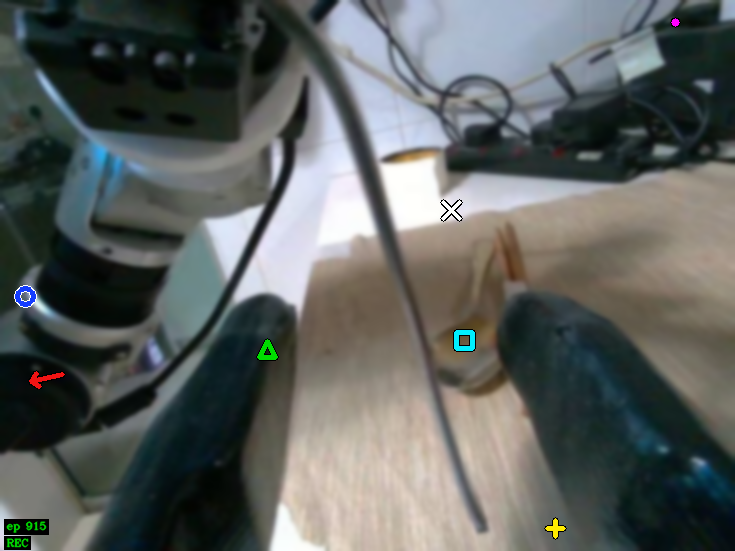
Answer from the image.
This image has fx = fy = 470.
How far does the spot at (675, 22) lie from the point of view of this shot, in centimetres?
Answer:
51.8
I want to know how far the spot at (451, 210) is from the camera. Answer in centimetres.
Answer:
48.6
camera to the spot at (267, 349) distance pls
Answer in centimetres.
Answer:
7.3
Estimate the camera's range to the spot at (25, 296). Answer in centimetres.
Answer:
22.9
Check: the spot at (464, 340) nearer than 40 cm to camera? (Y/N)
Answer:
Y.
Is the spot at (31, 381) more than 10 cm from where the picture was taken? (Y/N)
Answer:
Y.
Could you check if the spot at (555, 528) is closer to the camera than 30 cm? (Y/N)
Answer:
Y.
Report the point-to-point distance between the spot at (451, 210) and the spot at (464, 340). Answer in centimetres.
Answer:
25.3
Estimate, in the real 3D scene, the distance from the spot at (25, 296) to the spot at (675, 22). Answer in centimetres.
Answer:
66.3
